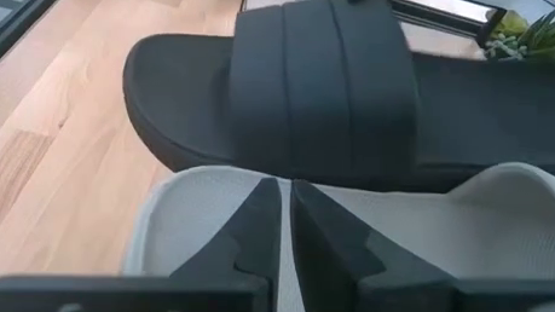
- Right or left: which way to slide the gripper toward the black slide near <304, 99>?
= right
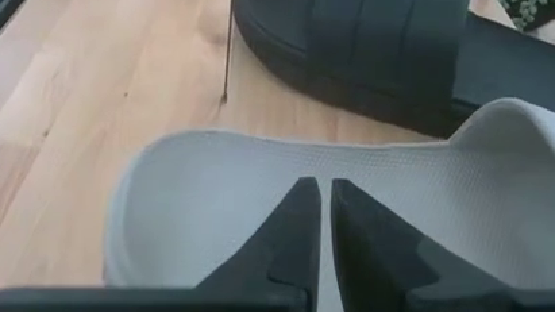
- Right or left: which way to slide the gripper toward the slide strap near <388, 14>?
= right
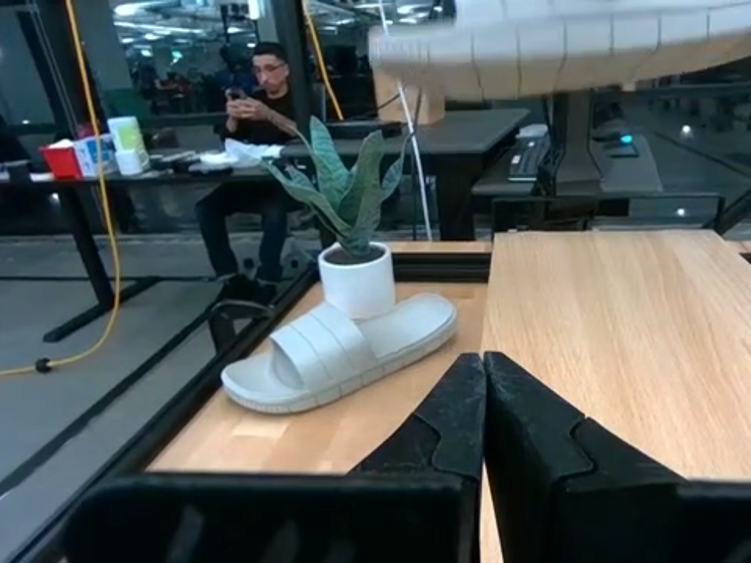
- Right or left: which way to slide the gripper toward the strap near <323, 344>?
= left
